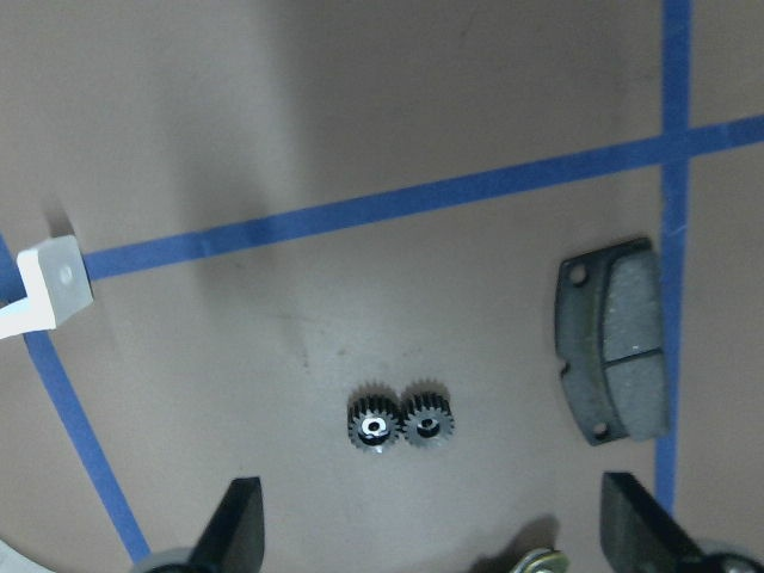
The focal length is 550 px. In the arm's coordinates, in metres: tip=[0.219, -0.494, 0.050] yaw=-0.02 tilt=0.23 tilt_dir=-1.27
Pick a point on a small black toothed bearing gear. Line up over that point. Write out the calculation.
Small black toothed bearing gear: pixel (373, 414)
Spot straight below the gripper: (403, 374)
Offset right in the image ≈ -0.014 m
Offset up in the image ≈ -0.013 m
Image right, in the arm's axes = (cos(yaw), sin(yaw)) = (cos(-0.02), sin(-0.02)) = (1.000, -0.020)
Image up, in the arm's axes = (-sin(yaw), cos(yaw)) = (0.020, 1.000)
Move = offset right × image right + offset up × image up = -0.014 × (1.000, -0.020) + (-0.013) × (0.020, 1.000) = (-0.014, -0.013) m
Target = tip + move = (0.219, -0.494) + (-0.014, -0.013) = (0.205, -0.507) m
Distance to move = √((-0.014)² + (-0.013)²) = 0.019 m
Lined up before moving (within 0.02 m)? 0.019 < 0.02, so yes
